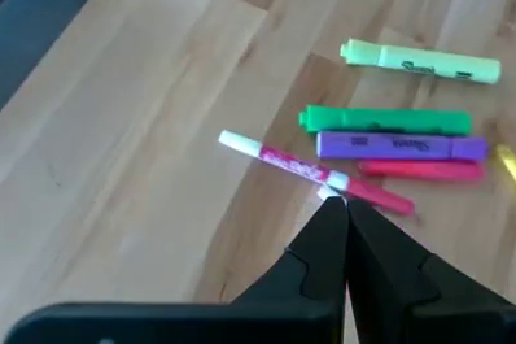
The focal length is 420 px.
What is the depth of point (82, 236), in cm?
25.3
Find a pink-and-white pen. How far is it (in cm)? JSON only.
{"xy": [297, 165], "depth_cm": 27.8}
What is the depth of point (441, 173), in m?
0.286
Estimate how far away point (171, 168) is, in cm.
27.5
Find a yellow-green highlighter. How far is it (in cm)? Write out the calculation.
Pixel: (420, 64)
Edge pixels: (340, 50), (499, 72)
Size in pixels = sqrt((499 - 340)**2 + (72 - 50)**2) = 161 px
Physical size ~ 12.2 cm
Distance from the camera = focal length * physical size / size in pixels = 420 * 12.2 / 161 = 31.8 cm
